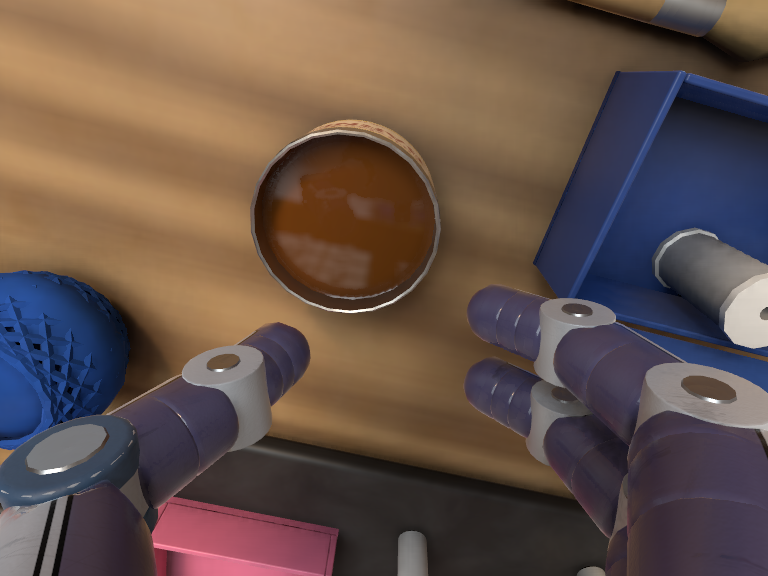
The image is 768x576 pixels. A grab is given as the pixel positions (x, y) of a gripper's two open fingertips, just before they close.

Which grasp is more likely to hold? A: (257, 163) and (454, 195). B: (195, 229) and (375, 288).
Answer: A

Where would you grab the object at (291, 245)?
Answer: [[256, 166], [445, 244]]

